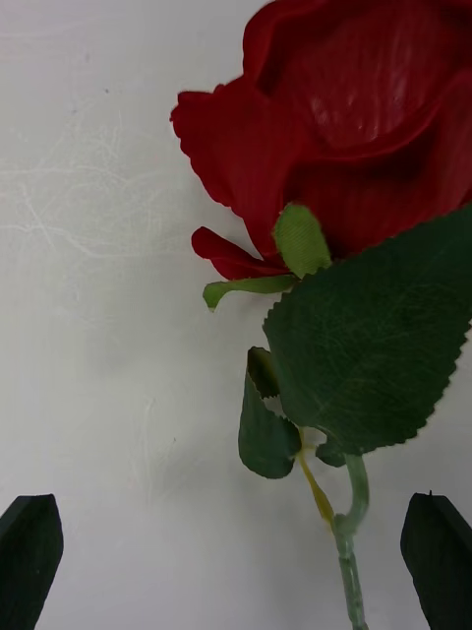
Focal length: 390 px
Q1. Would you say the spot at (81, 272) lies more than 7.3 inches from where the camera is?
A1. no

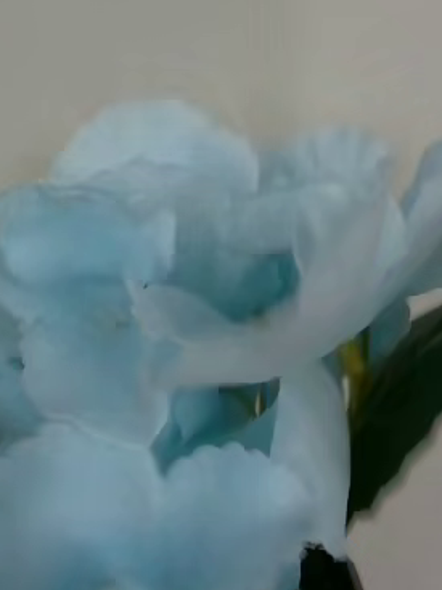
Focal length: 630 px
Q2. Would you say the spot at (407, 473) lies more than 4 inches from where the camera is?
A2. yes

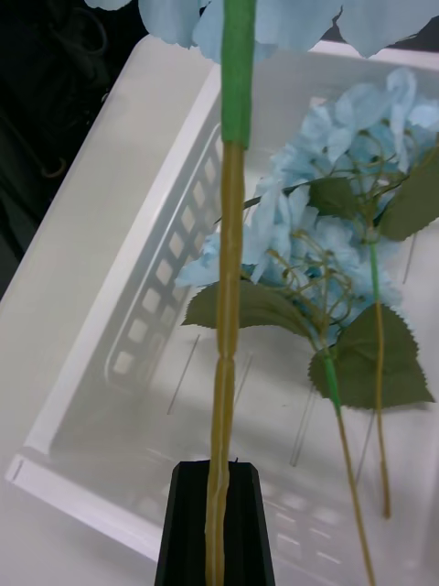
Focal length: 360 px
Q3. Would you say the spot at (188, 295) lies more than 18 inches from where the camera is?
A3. no

